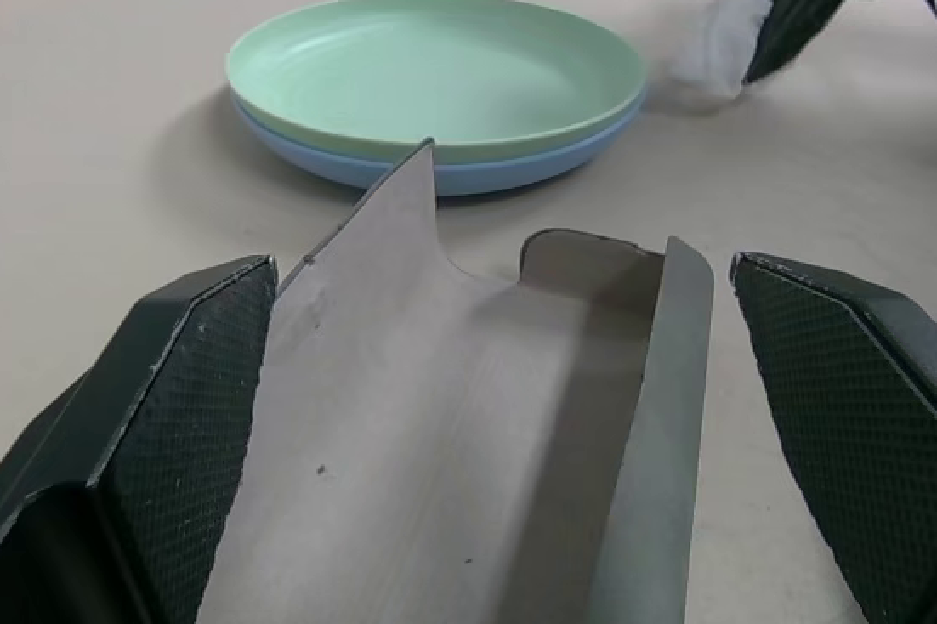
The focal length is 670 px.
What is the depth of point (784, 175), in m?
0.283
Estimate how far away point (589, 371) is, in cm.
19.5
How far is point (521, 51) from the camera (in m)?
0.373
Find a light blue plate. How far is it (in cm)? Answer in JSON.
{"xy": [471, 177], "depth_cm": 25.1}
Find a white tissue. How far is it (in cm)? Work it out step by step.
Location: (713, 58)
Edge pixels: (694, 23), (752, 52)
Span in pixels = sqrt((752 - 694)^2 + (52 - 23)^2) = 65 px
Physical span: about 3.1 cm
Distance from the camera = focal length * physical span / span in pixels = 670 * 3.1 / 65 = 32.0 cm
